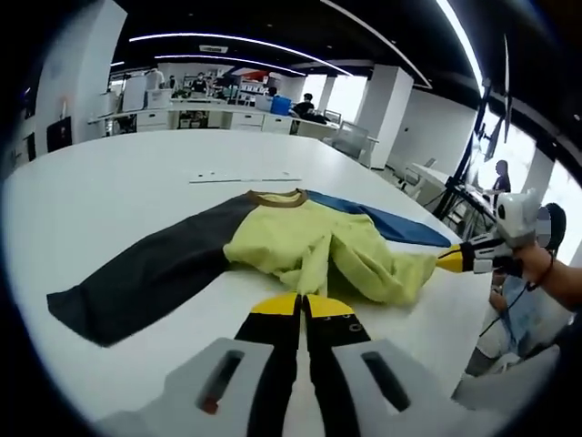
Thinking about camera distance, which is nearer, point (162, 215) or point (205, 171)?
point (162, 215)

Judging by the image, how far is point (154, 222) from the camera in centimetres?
24.2

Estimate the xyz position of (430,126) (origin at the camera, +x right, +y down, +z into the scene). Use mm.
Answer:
(3387, -2264, 3747)

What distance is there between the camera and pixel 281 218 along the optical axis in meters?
0.331

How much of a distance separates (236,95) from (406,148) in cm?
504.2

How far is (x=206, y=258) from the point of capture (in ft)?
0.710

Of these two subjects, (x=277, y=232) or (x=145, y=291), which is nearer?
(x=145, y=291)

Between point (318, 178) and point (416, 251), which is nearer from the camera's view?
point (416, 251)

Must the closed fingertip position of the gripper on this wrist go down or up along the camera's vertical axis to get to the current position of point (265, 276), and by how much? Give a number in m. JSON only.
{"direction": "down", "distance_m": 0.028}

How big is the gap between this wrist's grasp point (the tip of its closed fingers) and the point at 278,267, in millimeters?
106

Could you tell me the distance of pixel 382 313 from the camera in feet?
0.701

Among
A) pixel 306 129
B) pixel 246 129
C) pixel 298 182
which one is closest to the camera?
pixel 298 182

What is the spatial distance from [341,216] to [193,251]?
11.32 inches

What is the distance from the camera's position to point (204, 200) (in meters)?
0.329

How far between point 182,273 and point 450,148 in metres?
5.252

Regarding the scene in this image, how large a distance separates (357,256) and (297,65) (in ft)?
25.674

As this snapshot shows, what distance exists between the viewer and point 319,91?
18.956 ft

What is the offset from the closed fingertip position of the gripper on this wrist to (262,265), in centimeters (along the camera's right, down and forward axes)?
(-4.4, 1.4, 10.5)

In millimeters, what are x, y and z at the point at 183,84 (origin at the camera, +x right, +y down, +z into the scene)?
(-3696, -4089, 4197)

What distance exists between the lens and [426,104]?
3.705 metres

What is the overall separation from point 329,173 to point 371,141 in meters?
3.451

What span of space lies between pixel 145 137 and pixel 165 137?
116mm

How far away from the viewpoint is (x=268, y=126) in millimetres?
2221

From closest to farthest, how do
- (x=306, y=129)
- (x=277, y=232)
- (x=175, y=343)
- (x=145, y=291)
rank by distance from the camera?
(x=175, y=343) → (x=145, y=291) → (x=277, y=232) → (x=306, y=129)

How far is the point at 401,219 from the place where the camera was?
468 mm

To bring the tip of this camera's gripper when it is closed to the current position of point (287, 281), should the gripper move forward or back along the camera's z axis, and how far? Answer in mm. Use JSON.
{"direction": "forward", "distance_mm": 84}

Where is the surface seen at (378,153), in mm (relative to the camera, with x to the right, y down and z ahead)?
(1919, -1462, 4245)
